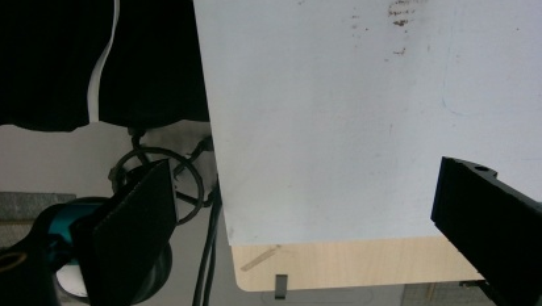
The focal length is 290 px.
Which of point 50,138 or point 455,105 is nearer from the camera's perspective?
point 455,105

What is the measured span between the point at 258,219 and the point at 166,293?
1296 millimetres

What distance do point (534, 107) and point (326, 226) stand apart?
0.323 meters

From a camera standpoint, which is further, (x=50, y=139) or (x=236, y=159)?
(x=50, y=139)

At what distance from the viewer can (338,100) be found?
14.53 inches

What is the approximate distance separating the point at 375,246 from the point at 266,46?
0.369 m

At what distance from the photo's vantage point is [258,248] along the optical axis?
486 mm

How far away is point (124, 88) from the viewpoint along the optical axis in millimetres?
457

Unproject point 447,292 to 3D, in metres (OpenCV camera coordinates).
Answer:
(0.902, 0.712, 1.442)

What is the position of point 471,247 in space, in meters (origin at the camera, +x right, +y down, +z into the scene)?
(0.059, 0.028, 0.084)

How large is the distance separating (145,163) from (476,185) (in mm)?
1078

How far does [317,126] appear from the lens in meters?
0.382

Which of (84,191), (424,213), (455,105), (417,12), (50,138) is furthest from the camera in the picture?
(84,191)

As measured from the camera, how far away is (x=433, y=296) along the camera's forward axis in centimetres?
145.5

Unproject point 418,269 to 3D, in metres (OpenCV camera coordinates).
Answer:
(0.262, 0.207, 0.502)

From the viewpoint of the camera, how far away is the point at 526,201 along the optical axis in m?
0.067

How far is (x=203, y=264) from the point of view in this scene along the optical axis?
42.4 cm

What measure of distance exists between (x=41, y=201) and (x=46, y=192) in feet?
0.199

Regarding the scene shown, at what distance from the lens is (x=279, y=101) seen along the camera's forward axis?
0.370 meters

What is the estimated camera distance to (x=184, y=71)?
446mm

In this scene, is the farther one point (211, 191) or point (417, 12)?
point (211, 191)

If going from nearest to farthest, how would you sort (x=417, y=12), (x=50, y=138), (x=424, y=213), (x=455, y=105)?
(x=417, y=12) < (x=455, y=105) < (x=424, y=213) < (x=50, y=138)

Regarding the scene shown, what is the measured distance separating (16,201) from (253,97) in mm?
1416
